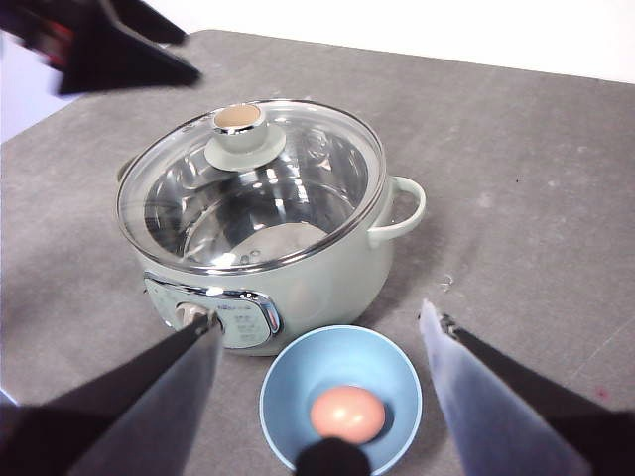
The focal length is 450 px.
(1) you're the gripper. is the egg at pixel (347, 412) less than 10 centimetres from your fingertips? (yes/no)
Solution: No.
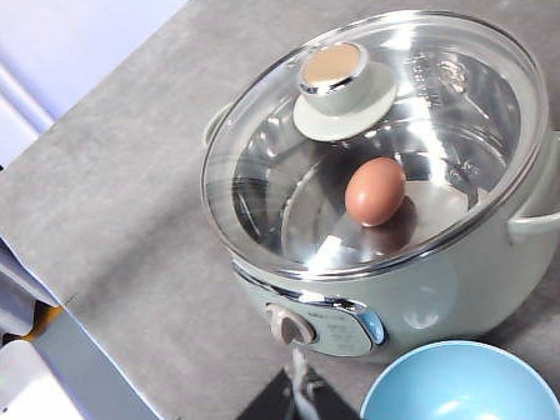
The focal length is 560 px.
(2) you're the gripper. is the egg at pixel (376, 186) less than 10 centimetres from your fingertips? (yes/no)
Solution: No.
